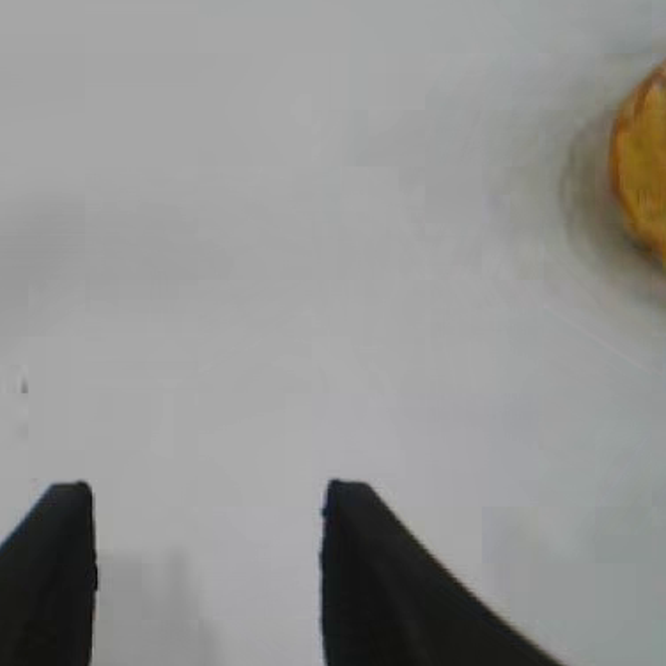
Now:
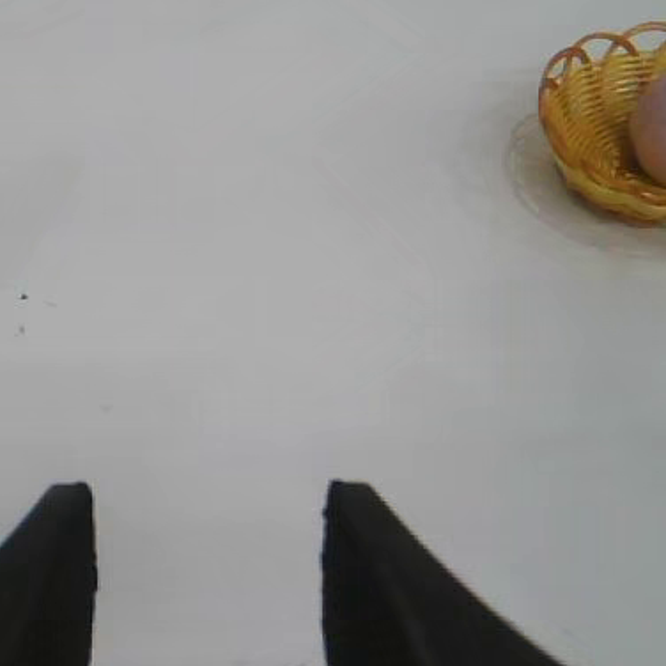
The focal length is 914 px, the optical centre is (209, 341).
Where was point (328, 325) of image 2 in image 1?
[356, 432]
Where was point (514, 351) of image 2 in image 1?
[556, 462]
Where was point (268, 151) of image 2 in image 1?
[288, 191]
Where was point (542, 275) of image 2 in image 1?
[592, 359]
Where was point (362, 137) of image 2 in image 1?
[396, 166]
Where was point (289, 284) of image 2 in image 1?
[314, 378]
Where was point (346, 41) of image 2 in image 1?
[379, 17]
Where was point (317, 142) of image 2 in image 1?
[345, 175]
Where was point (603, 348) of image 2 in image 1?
[652, 456]
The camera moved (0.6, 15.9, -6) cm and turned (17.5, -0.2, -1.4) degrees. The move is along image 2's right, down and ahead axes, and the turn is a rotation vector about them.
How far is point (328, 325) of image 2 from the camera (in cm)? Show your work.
Match in image 1: (356, 432)
Lens distortion: small
With the camera's turn undone = (356, 432) rotated by (-17.5, 0.2, 1.4) degrees = (366, 737)
Disparity in y = 737 - 325 = 412 px
Pixels from centre = 737 - 341 = 396 px
Depth = (focal length · move down - pixels from centre · move ahead) / disparity = (914 · 15.9 - 396 · (-6)) / 412 = (14532.6 - (-2376)) / 412 = 16908.6 / 412 = 41.0 cm
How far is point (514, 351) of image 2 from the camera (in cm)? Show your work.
Match in image 1: (556, 462)
Lens distortion: small
With the camera's turn undone = (556, 462) rotated by (-17.5, 0.2, 1.4) degrees = (586, 778)
Disparity in y = 778 - 351 = 427 px
Pixels from centre = 778 - 341 = 437 px
Depth = (focal length · move down - pixels from centre · move ahead) / disparity = (914 · 15.9 - 437 · (-6)) / 427 = (14532.6 - (-2622)) / 427 = 17154.6 / 427 = 40.2 cm
